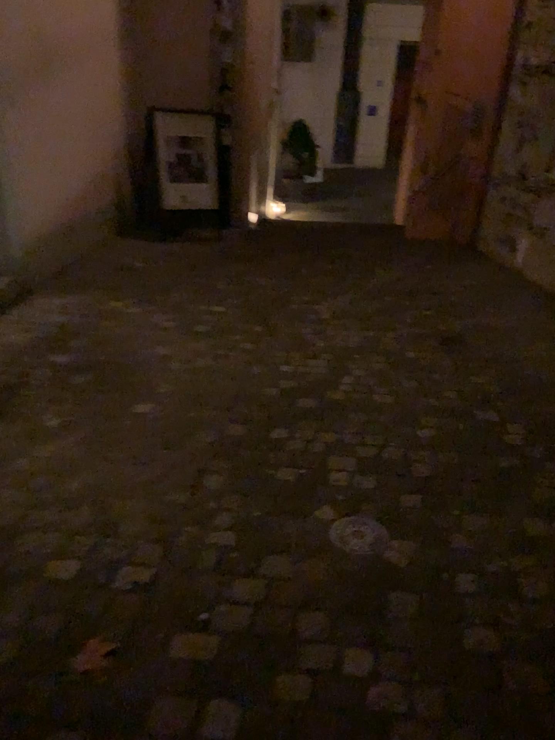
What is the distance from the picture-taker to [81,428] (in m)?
2.57

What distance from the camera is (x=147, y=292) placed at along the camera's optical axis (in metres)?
4.21

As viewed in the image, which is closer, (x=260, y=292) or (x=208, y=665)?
(x=208, y=665)

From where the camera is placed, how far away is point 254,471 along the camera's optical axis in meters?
2.35

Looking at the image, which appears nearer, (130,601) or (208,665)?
(208,665)

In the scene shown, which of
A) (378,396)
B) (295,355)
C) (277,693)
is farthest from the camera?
(295,355)

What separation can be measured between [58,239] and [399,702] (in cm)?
383

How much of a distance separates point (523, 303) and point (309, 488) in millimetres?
2693

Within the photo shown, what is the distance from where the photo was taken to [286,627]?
5.31 ft

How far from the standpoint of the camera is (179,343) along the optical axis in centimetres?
349

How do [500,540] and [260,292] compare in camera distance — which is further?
[260,292]

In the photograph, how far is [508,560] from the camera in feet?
6.08

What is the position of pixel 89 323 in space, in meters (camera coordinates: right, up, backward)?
(-1.12, 0.23, -3.68)

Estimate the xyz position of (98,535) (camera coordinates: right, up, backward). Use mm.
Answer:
(-559, -542, -1928)

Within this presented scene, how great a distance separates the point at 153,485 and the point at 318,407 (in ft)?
3.15

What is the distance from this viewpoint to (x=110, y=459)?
235 centimetres

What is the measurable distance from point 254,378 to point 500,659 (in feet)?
6.20

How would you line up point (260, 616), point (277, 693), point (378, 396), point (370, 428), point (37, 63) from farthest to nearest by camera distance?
1. point (37, 63)
2. point (378, 396)
3. point (370, 428)
4. point (260, 616)
5. point (277, 693)

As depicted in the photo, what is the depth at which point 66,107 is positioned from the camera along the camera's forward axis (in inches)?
164

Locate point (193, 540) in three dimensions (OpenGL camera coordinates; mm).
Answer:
(-261, -563, -1937)

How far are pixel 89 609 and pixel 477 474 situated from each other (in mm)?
1469

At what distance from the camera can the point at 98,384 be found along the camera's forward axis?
296 centimetres

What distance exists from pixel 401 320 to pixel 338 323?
17.5 inches
